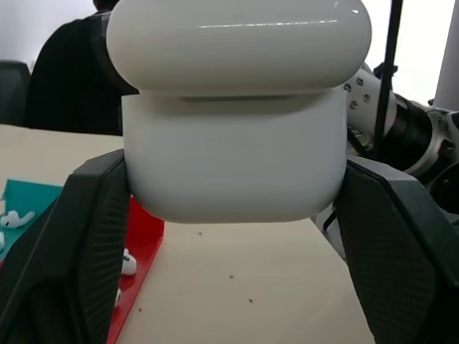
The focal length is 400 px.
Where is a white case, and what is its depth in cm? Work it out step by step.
Location: (234, 112)
Edges: (122, 106), (345, 100)
Span in pixels = √((345 - 122)² + (106 - 100)²) = 223 px
Real span ≈ 5.0 cm
Depth = focal length × real span / span in pixels = 400 × 5.0 / 223 = 9.0 cm
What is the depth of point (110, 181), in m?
0.080
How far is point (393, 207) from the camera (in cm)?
6.9
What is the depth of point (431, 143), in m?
0.301
